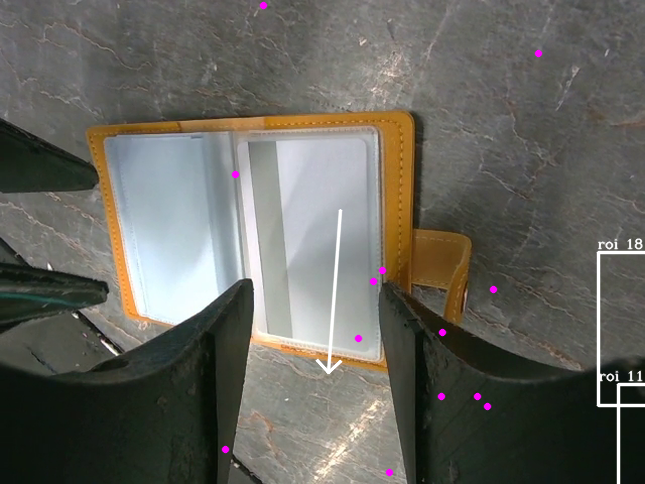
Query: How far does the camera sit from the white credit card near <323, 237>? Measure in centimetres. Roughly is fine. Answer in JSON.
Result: {"result_cm": 15}
